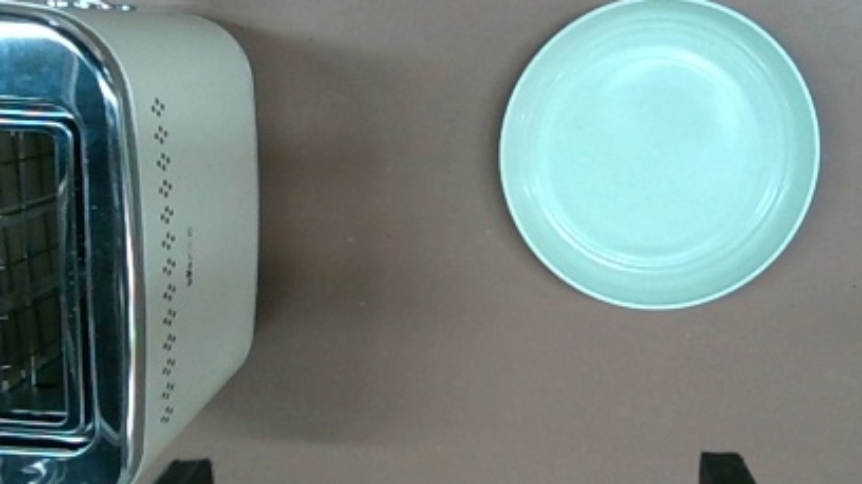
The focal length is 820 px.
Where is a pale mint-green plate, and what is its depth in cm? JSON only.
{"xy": [660, 155], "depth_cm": 52.7}
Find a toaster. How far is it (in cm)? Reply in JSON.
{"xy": [91, 129], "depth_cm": 35.8}
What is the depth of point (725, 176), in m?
0.527
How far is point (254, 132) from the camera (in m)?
0.521
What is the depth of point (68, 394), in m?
0.382
